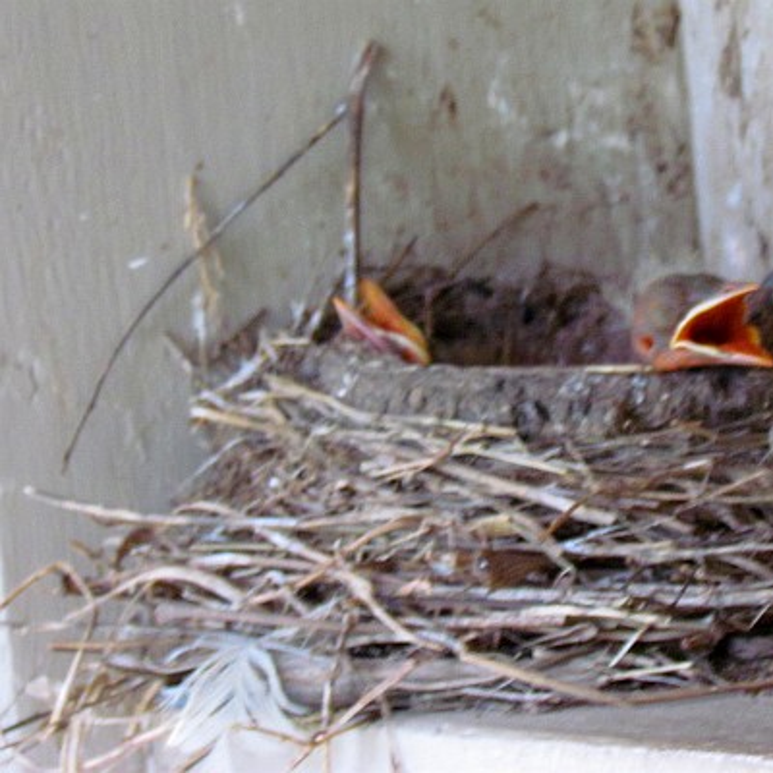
<question>whats closer to the camera the bird nest seen at (594,518) or the twig seen at (493,236)
A. the bird nest
B. the twig</question>
<answer>A</answer>
